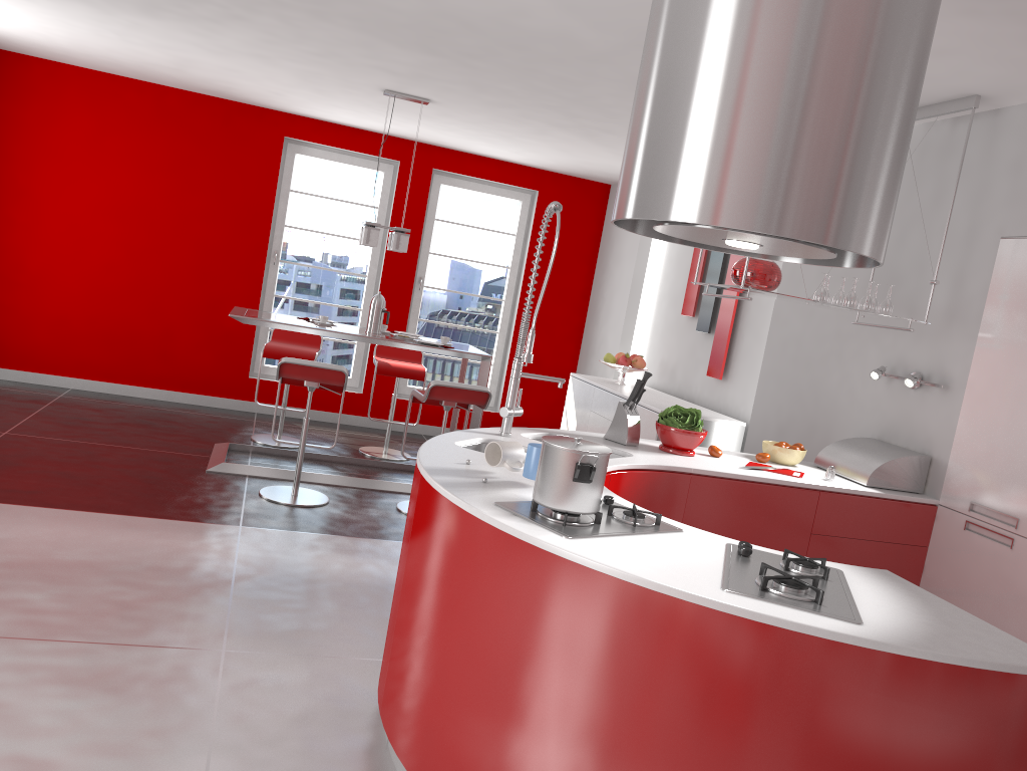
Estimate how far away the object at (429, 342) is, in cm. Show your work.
Opposite edges: (416, 340), (448, 344)
Actual span ~ 21.6 cm
Span in the image = sqrt((448 - 416)**2 + (344 - 340)**2) = 32 px
Focal length ~ 890 px
Distance from the camera = focal length * actual span / span in the image = 890 * 21.6 / 32 = 600.8 cm
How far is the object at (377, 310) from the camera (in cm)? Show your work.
Opposite edges: (379, 290), (372, 335)
Actual span ~ 31.0 cm
Span in the image = sqrt((379 - 372)**2 + (335 - 290)**2) = 46 px
Distance from the camera = focal length * actual span / span in the image = 890 * 31.0 / 46 = 599.8 cm
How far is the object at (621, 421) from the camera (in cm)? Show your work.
Opposite edges: (624, 403), (608, 440)
Actual span ~ 17.7 cm
Span in the image = sqrt((624 - 608)**2 + (440 - 403)**2) = 40 px
Distance from the camera = focal length * actual span / span in the image = 890 * 17.7 / 40 = 393.8 cm
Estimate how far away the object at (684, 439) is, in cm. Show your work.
Opposite edges: (655, 425), (707, 435)
Actual span ~ 22.8 cm
Span in the image = sqrt((707 - 655)**2 + (435 - 425)**2) = 53 px
Distance from the camera = focal length * actual span / span in the image = 890 * 22.8 / 53 = 382.9 cm
